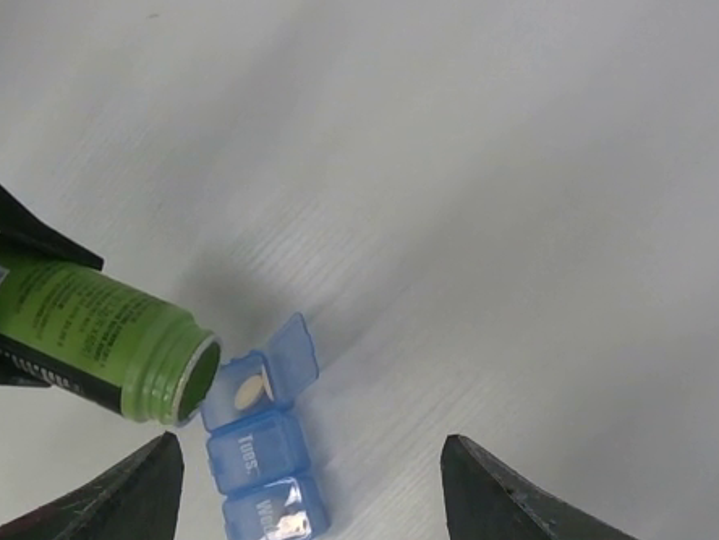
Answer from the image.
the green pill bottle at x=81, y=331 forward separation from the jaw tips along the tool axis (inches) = 3
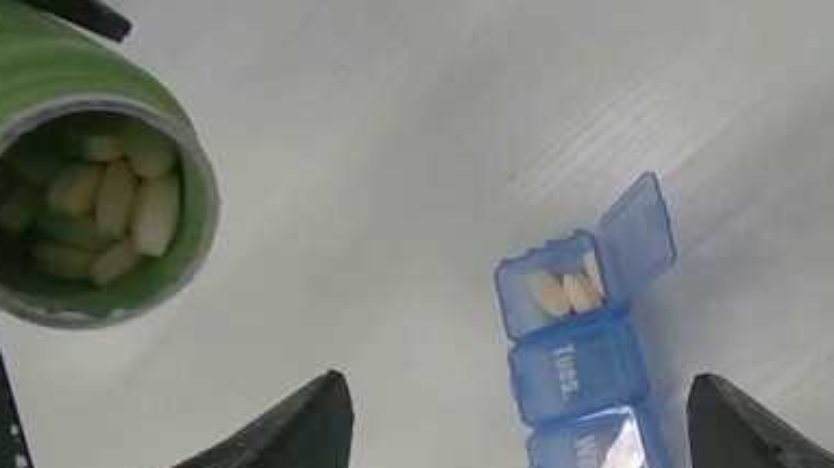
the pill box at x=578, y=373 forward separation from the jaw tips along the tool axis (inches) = 3
